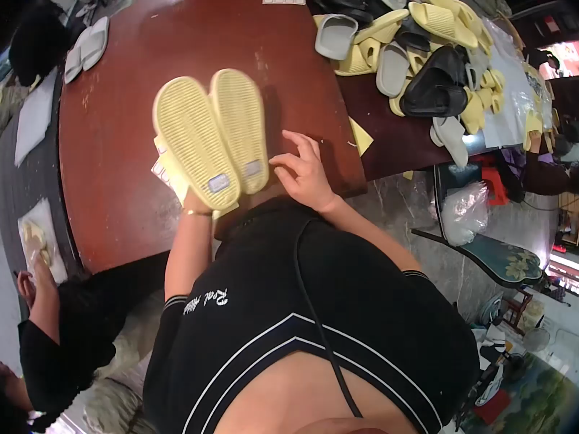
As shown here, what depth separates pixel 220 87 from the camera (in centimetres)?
33.4

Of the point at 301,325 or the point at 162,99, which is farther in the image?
the point at 162,99

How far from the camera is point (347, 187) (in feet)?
1.92

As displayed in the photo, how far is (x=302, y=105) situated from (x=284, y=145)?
118 mm

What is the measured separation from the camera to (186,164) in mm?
327

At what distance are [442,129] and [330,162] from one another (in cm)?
46.9

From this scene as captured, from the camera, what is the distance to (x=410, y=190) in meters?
1.58

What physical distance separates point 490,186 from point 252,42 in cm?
174.8

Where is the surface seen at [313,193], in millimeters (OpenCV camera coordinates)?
(41, -39, 374)

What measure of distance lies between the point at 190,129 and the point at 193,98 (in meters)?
0.06

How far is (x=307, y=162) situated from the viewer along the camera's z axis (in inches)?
14.56

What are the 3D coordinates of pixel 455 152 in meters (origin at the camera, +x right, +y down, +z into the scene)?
(0.615, -0.245, 0.635)

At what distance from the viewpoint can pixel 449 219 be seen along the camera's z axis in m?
1.10

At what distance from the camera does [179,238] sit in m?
0.36

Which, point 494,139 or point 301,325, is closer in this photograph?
point 301,325

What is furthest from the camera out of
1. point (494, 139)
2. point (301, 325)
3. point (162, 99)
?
point (494, 139)

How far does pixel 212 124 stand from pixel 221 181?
102 mm

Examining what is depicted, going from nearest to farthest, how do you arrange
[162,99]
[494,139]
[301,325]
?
[301,325] → [162,99] → [494,139]

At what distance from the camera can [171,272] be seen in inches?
14.31

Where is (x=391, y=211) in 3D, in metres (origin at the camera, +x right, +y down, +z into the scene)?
(0.779, -0.045, 1.588)

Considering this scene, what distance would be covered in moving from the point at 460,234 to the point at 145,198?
1.57 meters

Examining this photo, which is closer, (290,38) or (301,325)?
(301,325)

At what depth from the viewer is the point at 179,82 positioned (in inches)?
11.31
